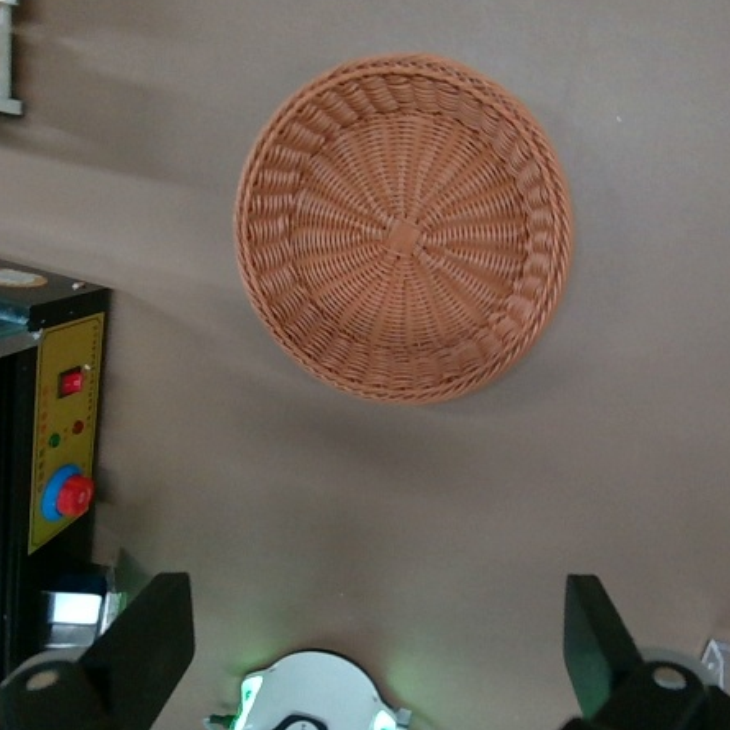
Question: Does the round reddish-brown basket measure wider than 200 millimeters across? Write 1 for yes and 0 for no.
Answer: 1

